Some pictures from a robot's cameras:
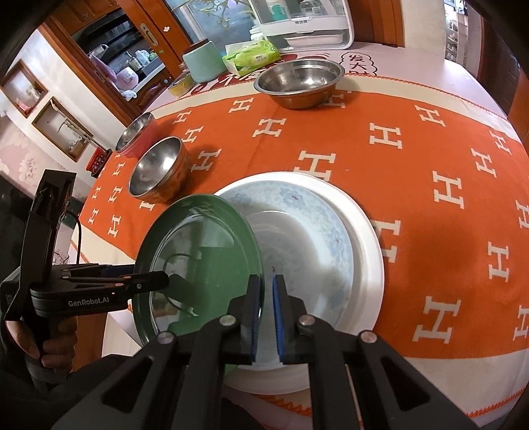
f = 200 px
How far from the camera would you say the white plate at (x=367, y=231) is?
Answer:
about 16.2 cm
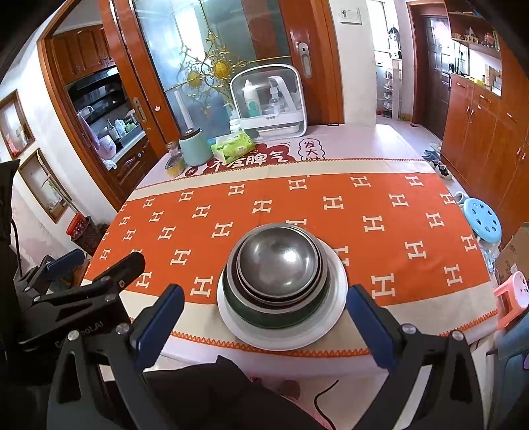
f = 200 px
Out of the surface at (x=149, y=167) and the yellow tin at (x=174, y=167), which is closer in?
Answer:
the yellow tin at (x=174, y=167)
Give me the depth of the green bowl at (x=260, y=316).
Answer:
about 26.6 cm
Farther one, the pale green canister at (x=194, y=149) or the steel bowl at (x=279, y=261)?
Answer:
the pale green canister
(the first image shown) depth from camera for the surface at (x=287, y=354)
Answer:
about 6.4 cm
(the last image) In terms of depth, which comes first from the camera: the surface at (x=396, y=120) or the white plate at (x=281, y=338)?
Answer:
the white plate at (x=281, y=338)
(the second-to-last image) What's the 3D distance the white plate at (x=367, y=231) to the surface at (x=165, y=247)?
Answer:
about 21.2 cm
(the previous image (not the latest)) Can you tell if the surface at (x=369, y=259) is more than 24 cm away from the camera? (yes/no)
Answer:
no
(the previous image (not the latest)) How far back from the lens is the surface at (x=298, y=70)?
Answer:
about 29.4 cm
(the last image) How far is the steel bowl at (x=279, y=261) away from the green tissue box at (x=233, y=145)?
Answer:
about 52.8 cm
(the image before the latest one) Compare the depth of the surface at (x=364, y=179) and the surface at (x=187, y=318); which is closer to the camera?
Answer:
the surface at (x=187, y=318)
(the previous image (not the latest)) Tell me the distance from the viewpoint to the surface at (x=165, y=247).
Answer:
about 21.4 cm
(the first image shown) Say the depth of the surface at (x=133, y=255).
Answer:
about 27.4 cm
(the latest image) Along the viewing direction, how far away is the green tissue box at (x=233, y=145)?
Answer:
about 66.6 cm
